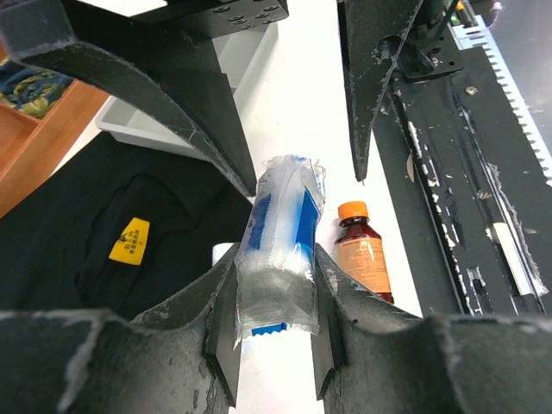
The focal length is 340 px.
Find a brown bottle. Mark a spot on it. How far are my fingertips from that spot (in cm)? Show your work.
Where the fingertips would meet: at (275, 250), depth ≈ 14.9 cm
Brown bottle: at (360, 259), depth ≈ 29.4 cm
Forward = object depth − fingertip depth = 29.4 − 14.9 = 14.5 cm
Right of the fingertips ≈ 7.2 cm
Down from the fingertips ≈ 2.7 cm
Total distance = √(forward² + right² + down²) = √(14.5² + 7.2² + 2.7²) = 16.4 cm
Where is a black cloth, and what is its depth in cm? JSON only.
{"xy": [60, 235], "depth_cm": 35.6}
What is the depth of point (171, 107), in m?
0.119
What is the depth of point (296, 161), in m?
0.157
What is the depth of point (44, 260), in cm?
34.8
